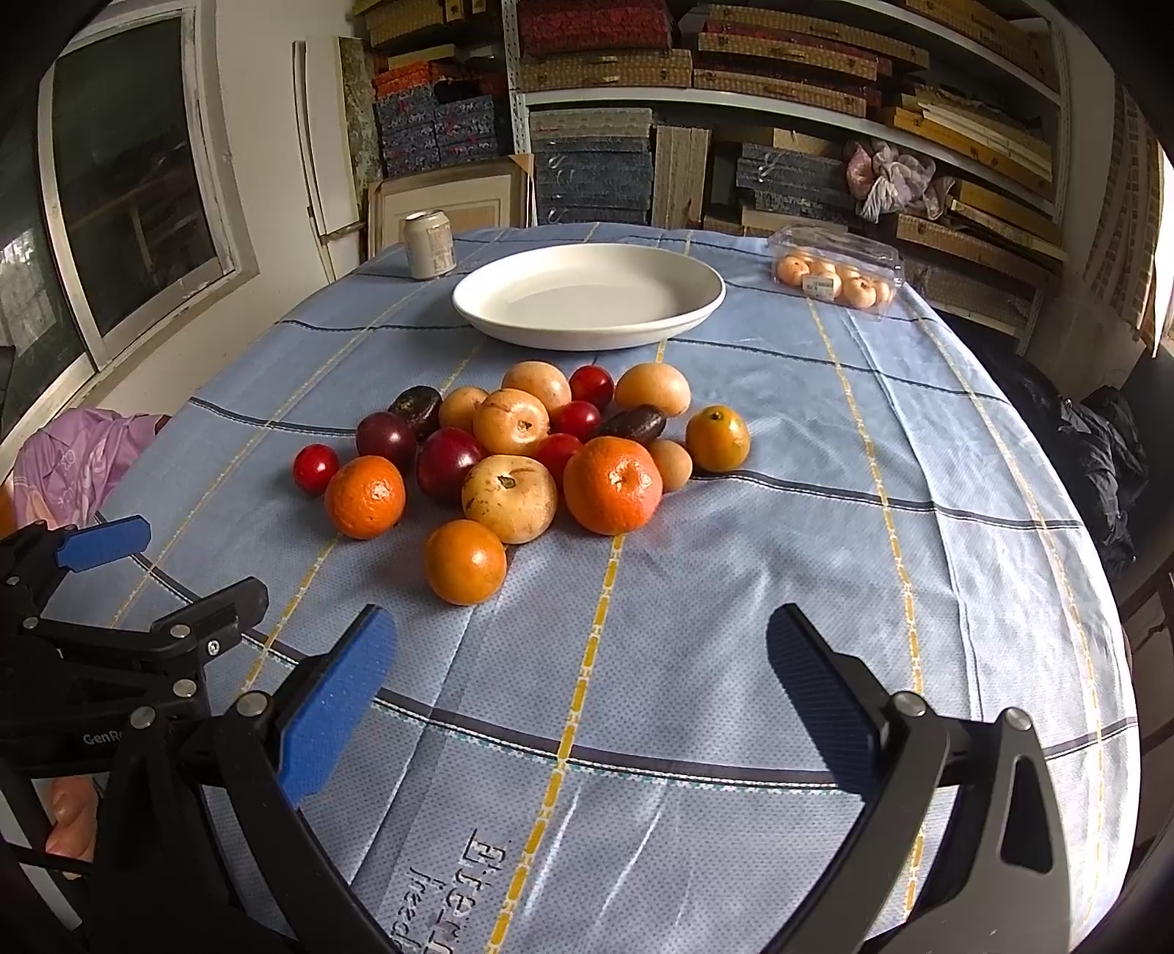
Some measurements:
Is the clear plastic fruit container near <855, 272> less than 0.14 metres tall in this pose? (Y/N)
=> Y
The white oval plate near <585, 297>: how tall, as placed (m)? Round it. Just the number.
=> 0.04
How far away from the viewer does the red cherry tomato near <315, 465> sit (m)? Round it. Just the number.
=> 0.25
